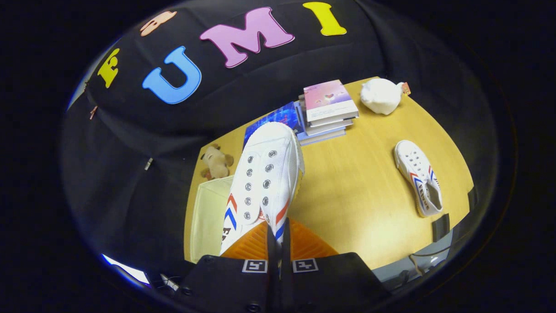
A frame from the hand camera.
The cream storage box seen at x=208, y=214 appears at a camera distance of 374 mm.
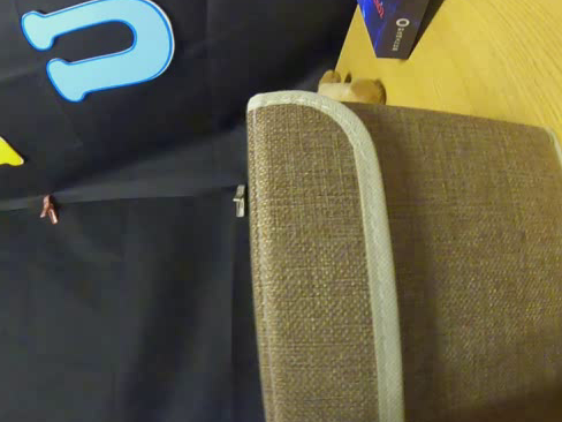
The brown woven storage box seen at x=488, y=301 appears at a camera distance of 143 mm.
